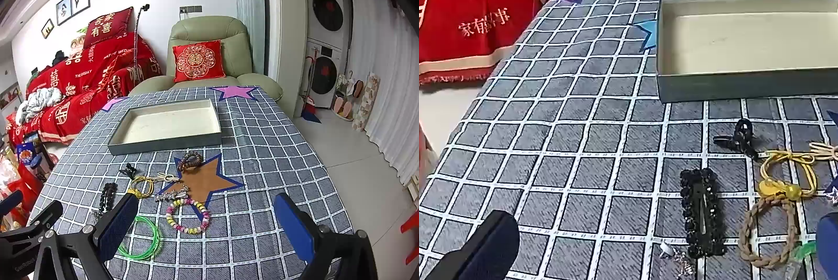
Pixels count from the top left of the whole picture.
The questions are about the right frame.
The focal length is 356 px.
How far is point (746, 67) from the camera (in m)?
0.41
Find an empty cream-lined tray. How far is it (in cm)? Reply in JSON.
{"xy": [777, 86], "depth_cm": 35.8}
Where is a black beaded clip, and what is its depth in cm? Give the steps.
Pixel: (703, 220)
Opposite edges: (682, 215), (722, 210)
Size in pixels = √((722 - 682)² + (215 - 210)²) = 40 px
Physical size ≈ 3.2 cm
Distance = focal length × physical size / size in pixels = 356 × 3.2 / 40 = 28.5 cm
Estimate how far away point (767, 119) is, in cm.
34.0
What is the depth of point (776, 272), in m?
0.22
